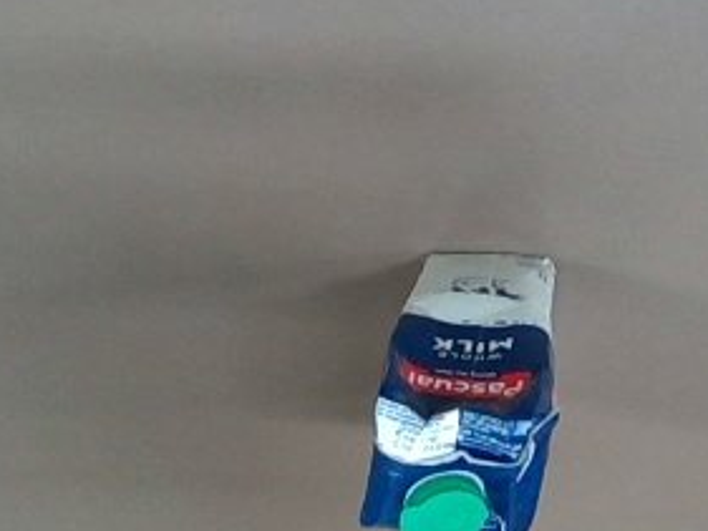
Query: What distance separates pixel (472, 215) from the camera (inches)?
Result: roughly 21.8 inches
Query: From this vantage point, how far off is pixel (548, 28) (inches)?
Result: roughly 20.3 inches
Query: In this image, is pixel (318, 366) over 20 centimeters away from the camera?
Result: yes
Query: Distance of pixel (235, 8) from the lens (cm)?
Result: roughly 54.0 centimeters
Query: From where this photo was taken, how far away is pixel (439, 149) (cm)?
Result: roughly 54.4 centimeters
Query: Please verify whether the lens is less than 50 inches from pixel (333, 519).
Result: yes
